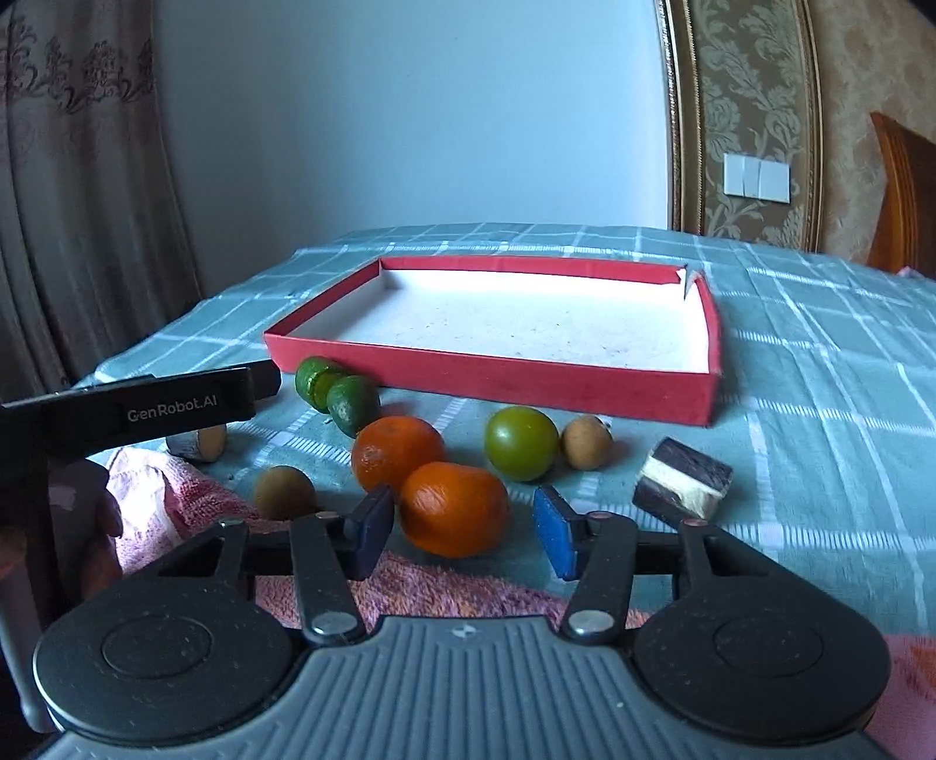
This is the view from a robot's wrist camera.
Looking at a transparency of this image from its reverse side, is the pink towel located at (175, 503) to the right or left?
right
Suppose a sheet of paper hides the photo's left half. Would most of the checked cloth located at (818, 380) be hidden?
no
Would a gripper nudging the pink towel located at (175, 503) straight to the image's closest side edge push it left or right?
left
